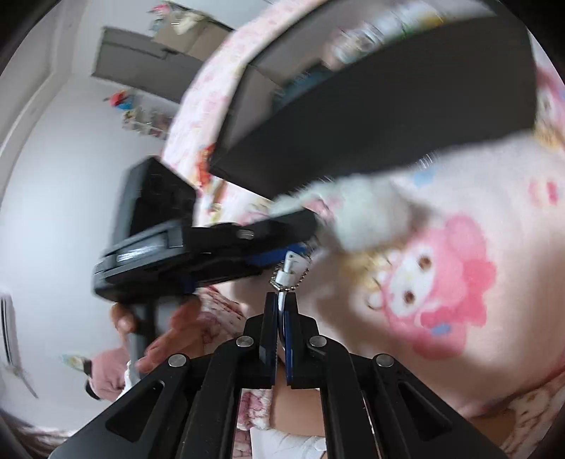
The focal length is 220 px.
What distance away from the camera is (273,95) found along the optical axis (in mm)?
279

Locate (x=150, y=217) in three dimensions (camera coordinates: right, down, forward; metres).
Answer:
(-0.092, -0.017, 0.135)

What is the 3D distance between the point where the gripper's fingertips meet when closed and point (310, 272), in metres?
0.046

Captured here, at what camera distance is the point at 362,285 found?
131 millimetres

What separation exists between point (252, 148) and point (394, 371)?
0.528 ft

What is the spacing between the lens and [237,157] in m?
0.163

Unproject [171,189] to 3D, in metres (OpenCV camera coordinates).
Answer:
(-0.088, -0.042, 0.157)

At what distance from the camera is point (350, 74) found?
84mm

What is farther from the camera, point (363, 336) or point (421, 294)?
point (363, 336)

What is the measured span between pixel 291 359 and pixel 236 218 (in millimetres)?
247

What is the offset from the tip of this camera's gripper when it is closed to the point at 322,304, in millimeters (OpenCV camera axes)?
(29, 9, 22)

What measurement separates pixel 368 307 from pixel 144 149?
2804 millimetres

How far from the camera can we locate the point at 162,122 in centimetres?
213.0

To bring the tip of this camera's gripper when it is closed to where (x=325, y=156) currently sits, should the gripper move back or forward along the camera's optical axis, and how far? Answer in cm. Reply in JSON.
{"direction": "forward", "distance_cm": 2.4}

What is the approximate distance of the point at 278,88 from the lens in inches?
11.35

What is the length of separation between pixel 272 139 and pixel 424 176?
0.386 feet

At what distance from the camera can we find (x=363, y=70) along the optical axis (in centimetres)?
8.0

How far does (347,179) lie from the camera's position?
0.169 metres

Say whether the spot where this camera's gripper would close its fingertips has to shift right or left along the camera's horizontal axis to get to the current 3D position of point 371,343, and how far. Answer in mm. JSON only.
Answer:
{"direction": "right", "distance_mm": 55}

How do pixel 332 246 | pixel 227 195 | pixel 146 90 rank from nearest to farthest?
pixel 332 246 < pixel 227 195 < pixel 146 90

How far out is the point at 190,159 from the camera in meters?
0.553

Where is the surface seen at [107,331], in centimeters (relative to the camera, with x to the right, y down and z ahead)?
(-176.5, 91.1, 156.2)

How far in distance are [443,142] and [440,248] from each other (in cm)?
7.8

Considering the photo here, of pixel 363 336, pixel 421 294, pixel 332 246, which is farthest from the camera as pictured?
pixel 332 246

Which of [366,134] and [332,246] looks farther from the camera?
[332,246]

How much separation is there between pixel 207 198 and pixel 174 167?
19.62 inches
